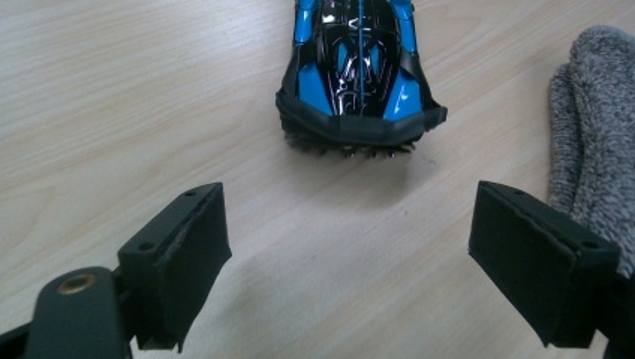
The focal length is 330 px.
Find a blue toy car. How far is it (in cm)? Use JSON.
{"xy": [355, 103], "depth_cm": 13.7}
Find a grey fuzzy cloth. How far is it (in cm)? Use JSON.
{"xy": [592, 184], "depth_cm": 14.2}
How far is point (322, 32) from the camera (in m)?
0.155
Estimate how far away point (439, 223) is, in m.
0.144
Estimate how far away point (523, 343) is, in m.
0.122
